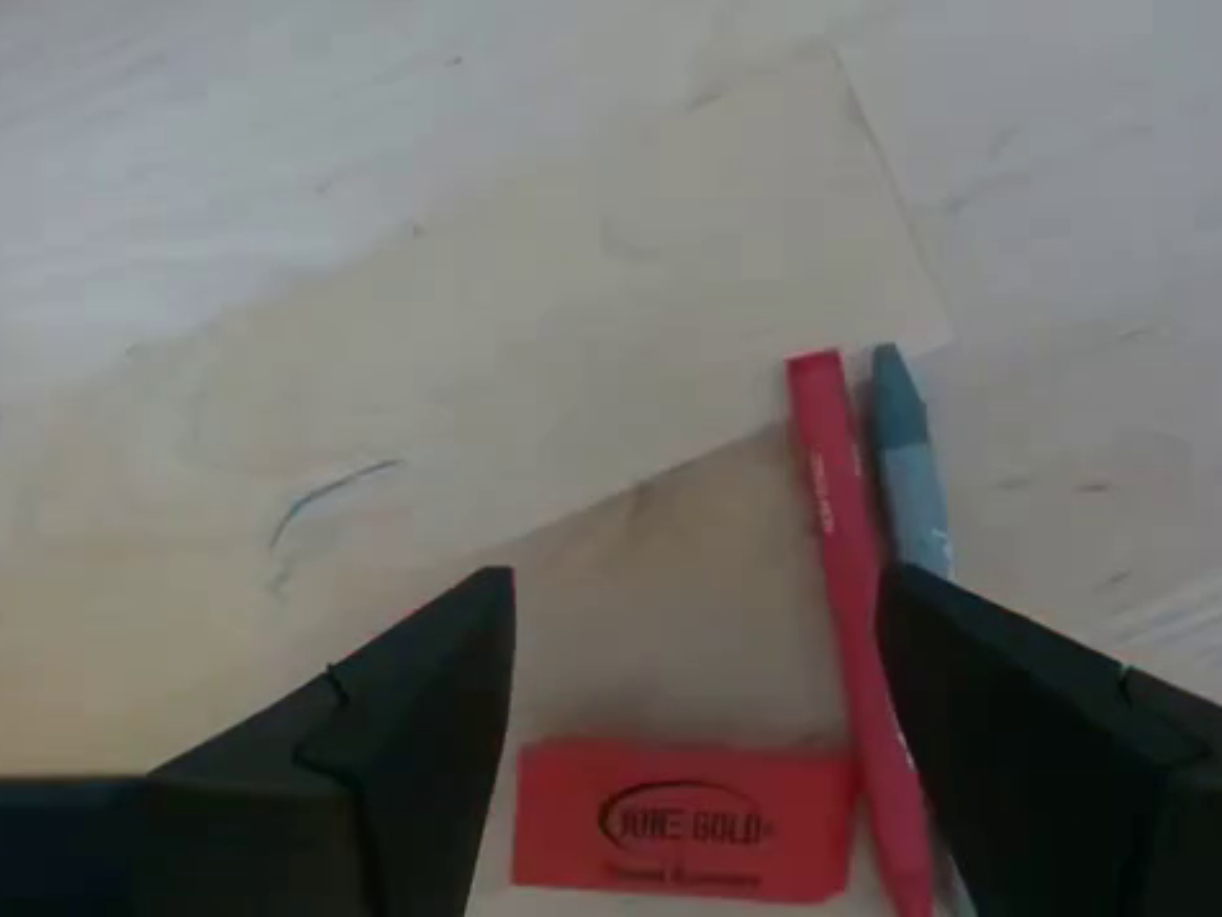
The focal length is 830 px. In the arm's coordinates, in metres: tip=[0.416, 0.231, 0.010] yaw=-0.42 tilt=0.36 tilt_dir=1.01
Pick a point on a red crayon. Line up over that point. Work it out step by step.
Red crayon: at (840, 610)
Where the gripper would land: (688, 592)
Offset right in the picture ~ 0.022 m
Offset up in the picture ~ -0.003 m
Picture right, in the arm's axes = (cos(yaw), sin(yaw)) = (cos(-0.42), sin(-0.42)) = (0.913, -0.408)
Picture up, in the arm's axes = (-sin(yaw), cos(yaw)) = (0.408, 0.913)
Move = offset right * picture right + offset up * picture up = 0.022 * (0.913, -0.408) + (-0.003) * (0.408, 0.913) = (0.019, -0.012) m
Goal = tip + move = (0.416, 0.231) + (0.019, -0.012) = (0.435, 0.219) m
Distance to move = sqrt(0.019**2 + (-0.012)**2) = 0.022 m
Lined up already (within 0.02 m)? 0.022 >= 0.02, so no
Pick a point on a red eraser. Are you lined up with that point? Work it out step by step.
Red eraser: at (681, 820)
Where the gripper would land: (688, 592)
Offset right in the picture ~ -0.001 m
Offset up in the picture ~ -0.034 m
Picture right, in the arm's axes = (cos(yaw), sin(yaw)) = (cos(-0.42), sin(-0.42)) = (0.913, -0.408)
Picture up, in the arm's axes = (-sin(yaw), cos(yaw)) = (0.408, 0.913)
Move = offset right * picture right + offset up * picture up = -0.001 * (0.913, -0.408) + (-0.034) * (0.408, 0.913) = (-0.015, -0.031) m
Goal = tip + move = (0.416, 0.231) + (-0.015, -0.031) = (0.401, 0.200) m
Distance to move = sqrt((-0.015)**2 + (-0.031)**2) = 0.034 m
Lined up (within 0.02 m)? 0.034 >= 0.02, so no
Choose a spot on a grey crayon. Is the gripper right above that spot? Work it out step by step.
Grey crayon: at (904, 468)
Where the gripper would land: (688, 592)
Offset right in the picture ~ 0.030 m
Offset up in the picture ~ 0.018 m
Picture right, in the arm's axes = (cos(yaw), sin(yaw)) = (cos(-0.42), sin(-0.42)) = (0.913, -0.408)
Picture up, in the arm's axes = (-sin(yaw), cos(yaw)) = (0.408, 0.913)
Move = offset right * picture right + offset up * picture up = 0.030 * (0.913, -0.408) + 0.018 * (0.408, 0.913) = (0.035, 0.004) m
Goal = tip + move = (0.416, 0.231) + (0.035, 0.004) = (0.451, 0.235) m
Distance to move = sqrt(0.035**2 + 0.004**2) = 0.035 m
Lined up (within 0.02 m)? 0.035 >= 0.02, so no
